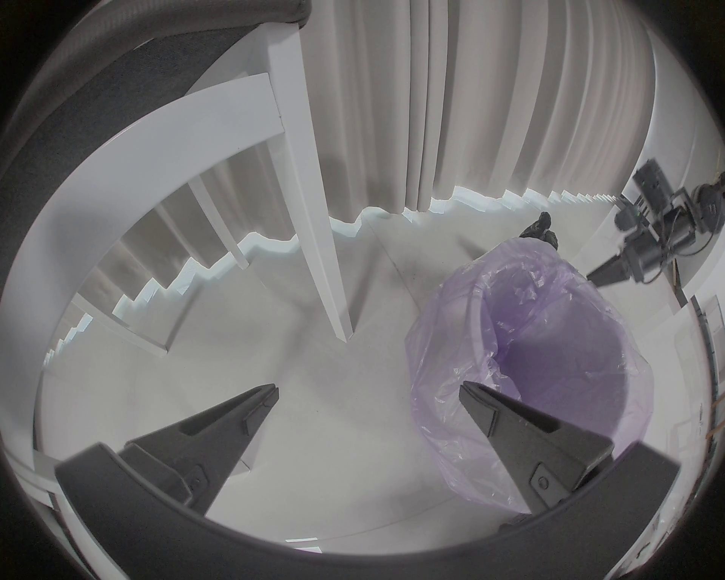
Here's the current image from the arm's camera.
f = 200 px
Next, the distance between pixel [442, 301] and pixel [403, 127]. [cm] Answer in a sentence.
Pixel [403, 127] lies at a distance from pixel [442, 301] of about 44 cm.

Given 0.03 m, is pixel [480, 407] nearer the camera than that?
nope

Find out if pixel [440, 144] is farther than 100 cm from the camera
nope

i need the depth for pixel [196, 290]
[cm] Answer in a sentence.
Along the camera's viewing axis, pixel [196, 290] is 47 cm out.

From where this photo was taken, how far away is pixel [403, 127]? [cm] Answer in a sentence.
In camera coordinates, pixel [403, 127] has a depth of 37 cm.

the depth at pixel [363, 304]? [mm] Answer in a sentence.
The z-distance from the camera to pixel [363, 304] is 431 mm.

